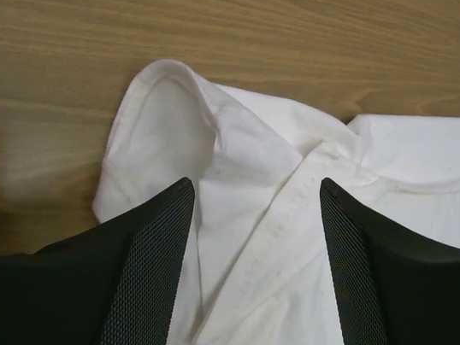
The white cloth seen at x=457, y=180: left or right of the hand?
Right

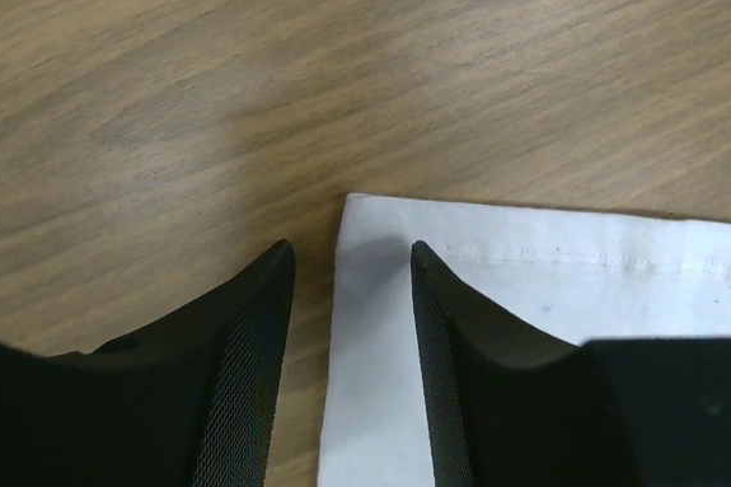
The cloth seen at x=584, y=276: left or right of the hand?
Right

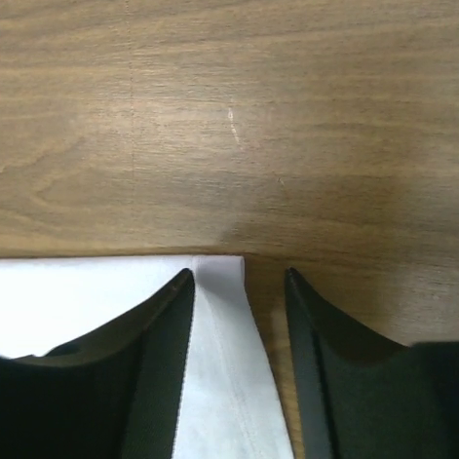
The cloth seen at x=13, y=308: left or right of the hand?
Left

